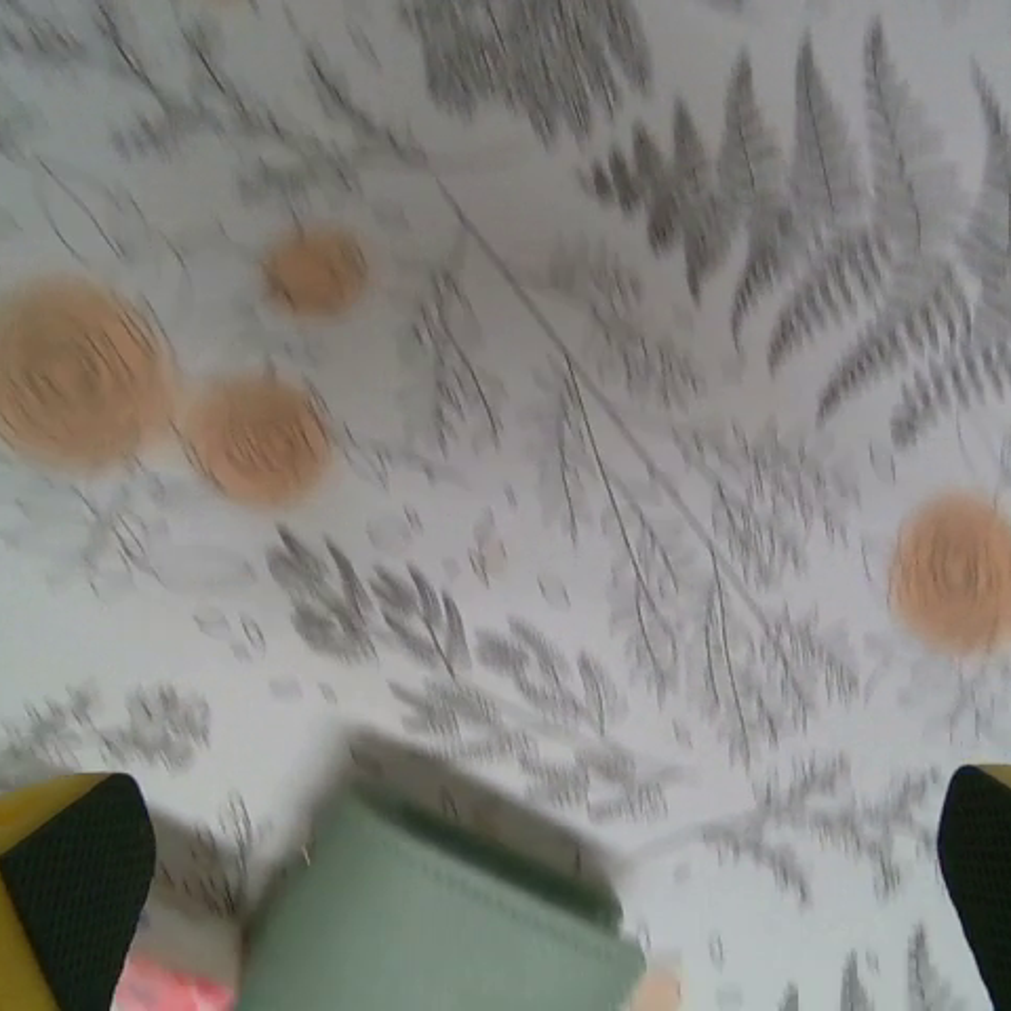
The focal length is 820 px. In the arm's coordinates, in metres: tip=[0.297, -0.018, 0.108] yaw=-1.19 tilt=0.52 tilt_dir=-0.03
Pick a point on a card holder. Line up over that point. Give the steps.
Card holder: pixel (409, 915)
Spot straight below the gripper: (449, 667)
Error right in the image ≈ -0.011 m
Error up in the image ≈ -0.048 m
Image right, in the arm's axes = (cos(yaw), sin(yaw)) = (cos(-1.19), sin(-1.19)) = (0.372, -0.928)
Image up, in the arm's axes = (-sin(yaw), cos(yaw)) = (0.928, 0.372)
Move = error right * image right + error up * image up = -0.011 * (0.372, -0.928) + (-0.048) * (0.928, 0.372) = (-0.049, -0.008) m
Target = tip + move = (0.297, -0.018) + (-0.049, -0.008) = (0.248, -0.026) m
Distance to move = sqrt((-0.049)^2 + (-0.008)^2) = 0.050 m
Lined up already (within 0.02 m)? 0.050 >= 0.02, so no
